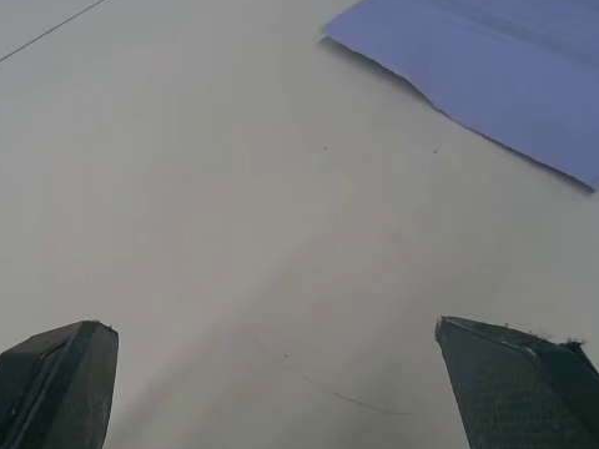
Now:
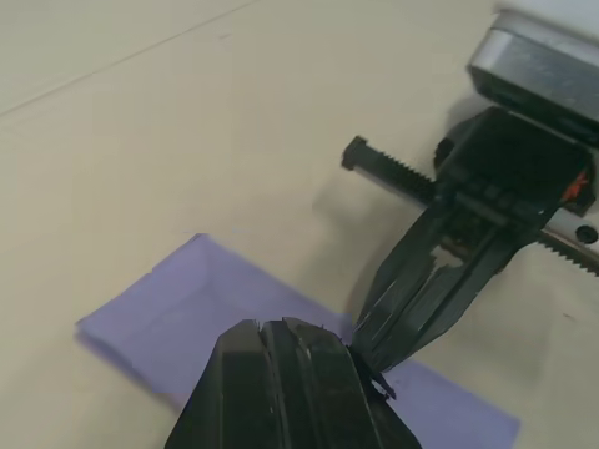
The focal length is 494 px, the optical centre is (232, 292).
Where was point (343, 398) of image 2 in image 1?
on the gripper
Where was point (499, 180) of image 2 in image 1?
out of view
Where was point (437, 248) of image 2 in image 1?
out of view
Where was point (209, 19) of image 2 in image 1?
out of view
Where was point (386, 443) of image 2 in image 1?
on the gripper
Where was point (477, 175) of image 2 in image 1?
out of view
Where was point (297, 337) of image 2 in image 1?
on the gripper
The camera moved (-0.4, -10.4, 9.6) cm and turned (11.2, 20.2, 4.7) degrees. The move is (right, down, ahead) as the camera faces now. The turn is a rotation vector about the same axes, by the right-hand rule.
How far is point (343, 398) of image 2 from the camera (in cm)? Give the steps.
Match in image 1: it moves with the camera, so can't triangulate
Depth by eye ≈ 6.5 cm
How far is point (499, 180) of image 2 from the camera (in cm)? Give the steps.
Match in image 1: out of view, so can't triangulate
Depth by eye ≈ 15.6 cm
